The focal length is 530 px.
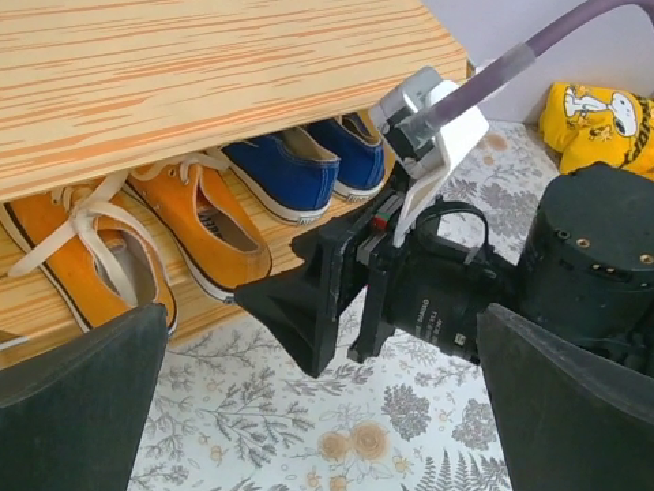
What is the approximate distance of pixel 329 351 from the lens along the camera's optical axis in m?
0.300

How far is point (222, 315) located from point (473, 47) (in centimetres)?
54.6

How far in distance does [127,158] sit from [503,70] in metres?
0.198

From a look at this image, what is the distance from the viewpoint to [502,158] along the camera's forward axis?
2.927 ft

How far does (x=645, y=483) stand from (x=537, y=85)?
932mm

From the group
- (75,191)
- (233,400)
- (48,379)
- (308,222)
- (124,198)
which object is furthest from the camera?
(233,400)

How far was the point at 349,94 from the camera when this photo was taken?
1.198 ft

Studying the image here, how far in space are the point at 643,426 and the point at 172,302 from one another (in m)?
0.355

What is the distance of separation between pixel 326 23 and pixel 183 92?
0.460ft

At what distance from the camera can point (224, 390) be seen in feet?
1.817

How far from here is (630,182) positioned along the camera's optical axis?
0.210 meters

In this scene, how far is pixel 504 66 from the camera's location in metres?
0.198

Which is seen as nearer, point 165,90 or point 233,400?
point 165,90

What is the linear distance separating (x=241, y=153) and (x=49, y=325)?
22.0 cm

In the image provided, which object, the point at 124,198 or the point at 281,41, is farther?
the point at 124,198

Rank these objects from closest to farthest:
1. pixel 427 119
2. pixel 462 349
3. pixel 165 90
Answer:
pixel 427 119, pixel 462 349, pixel 165 90

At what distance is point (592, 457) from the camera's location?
0.080 metres

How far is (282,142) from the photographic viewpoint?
1.639ft

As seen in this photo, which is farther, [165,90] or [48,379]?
[165,90]

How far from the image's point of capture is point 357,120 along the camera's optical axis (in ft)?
1.744

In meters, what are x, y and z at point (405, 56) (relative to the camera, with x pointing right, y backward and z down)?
(0.061, -0.409, -0.146)

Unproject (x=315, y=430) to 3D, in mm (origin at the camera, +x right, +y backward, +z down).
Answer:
(-12, -557, 195)

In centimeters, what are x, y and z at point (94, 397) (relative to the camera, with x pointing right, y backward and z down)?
(-4.8, -10.9, 3.1)
